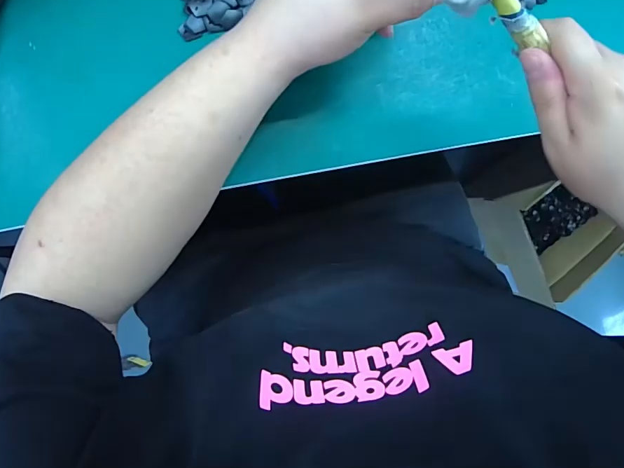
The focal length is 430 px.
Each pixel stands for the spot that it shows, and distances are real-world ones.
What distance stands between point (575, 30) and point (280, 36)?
15.8cm

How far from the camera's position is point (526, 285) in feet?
2.725

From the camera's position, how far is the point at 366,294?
319mm

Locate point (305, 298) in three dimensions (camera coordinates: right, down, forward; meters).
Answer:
(-0.005, 0.050, 0.329)

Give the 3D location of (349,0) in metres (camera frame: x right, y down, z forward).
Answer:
(0.019, -0.120, 0.198)

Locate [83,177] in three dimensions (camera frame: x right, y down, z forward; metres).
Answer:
(-0.134, -0.029, 0.224)

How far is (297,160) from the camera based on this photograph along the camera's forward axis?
312 millimetres

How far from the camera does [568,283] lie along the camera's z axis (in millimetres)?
862

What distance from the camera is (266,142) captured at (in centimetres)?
31.0

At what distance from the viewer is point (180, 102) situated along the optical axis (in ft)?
0.711

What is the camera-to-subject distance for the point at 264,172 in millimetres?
310

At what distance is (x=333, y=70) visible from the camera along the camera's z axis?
0.311 metres

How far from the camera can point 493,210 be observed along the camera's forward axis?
854 mm
